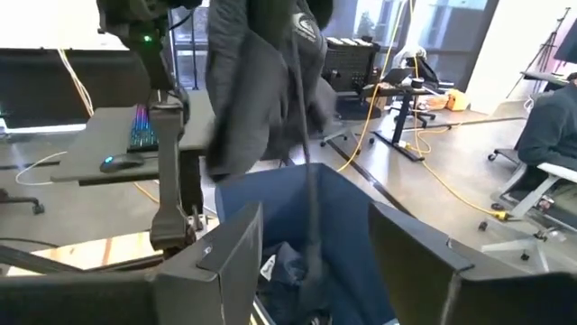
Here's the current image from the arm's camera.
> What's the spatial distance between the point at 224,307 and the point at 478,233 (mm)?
about 2704 millimeters
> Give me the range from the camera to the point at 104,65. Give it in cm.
about 289.9 centimeters
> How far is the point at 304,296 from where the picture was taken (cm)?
about 57.8 centimeters
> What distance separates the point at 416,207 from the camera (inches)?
about 100.0 inches
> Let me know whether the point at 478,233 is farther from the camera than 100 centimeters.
yes
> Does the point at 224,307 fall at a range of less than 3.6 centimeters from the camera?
no
